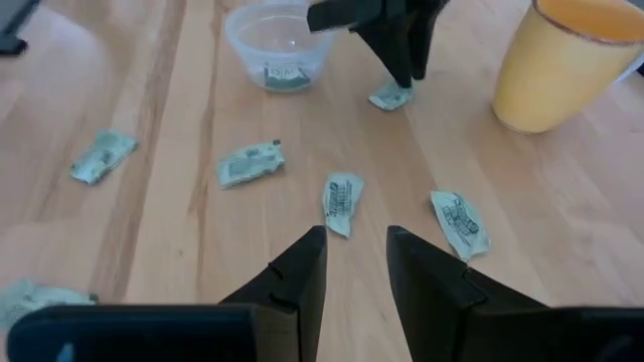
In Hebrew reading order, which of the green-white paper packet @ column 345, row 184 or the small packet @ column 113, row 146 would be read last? the small packet
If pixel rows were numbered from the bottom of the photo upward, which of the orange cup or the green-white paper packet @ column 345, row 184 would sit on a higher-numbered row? the orange cup
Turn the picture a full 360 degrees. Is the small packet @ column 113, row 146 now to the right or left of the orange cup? left
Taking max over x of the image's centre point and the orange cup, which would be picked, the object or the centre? the object
